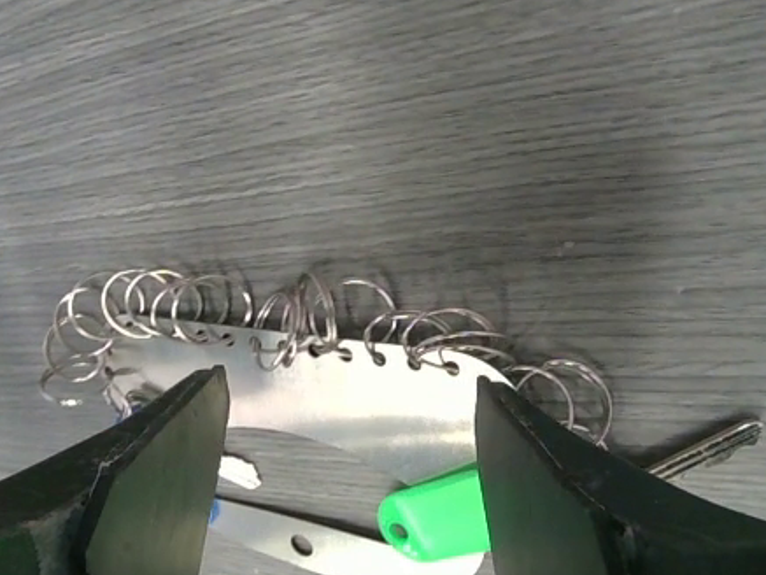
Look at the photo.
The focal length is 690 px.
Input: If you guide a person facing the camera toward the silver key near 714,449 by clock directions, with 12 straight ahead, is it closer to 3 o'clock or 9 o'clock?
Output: 9 o'clock
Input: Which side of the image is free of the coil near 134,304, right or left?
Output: right
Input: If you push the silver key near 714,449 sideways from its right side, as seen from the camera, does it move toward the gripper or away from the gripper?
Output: toward the gripper
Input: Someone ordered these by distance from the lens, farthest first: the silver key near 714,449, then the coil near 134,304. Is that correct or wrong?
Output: wrong
